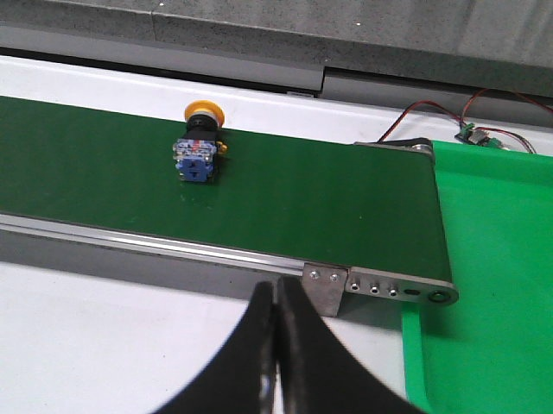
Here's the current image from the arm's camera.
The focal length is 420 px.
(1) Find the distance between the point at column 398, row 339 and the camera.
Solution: The range from the camera to the point at column 398, row 339 is 13.8 inches.
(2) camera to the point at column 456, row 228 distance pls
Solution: Looking through the camera, the point at column 456, row 228 is about 16.8 inches away.
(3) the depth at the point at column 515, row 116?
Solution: The depth of the point at column 515, row 116 is 21.1 inches.
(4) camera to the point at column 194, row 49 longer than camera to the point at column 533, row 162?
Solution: Yes
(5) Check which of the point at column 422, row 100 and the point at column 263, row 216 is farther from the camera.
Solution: Given the point at column 422, row 100 and the point at column 263, row 216, the farther one from the lens is the point at column 422, row 100.
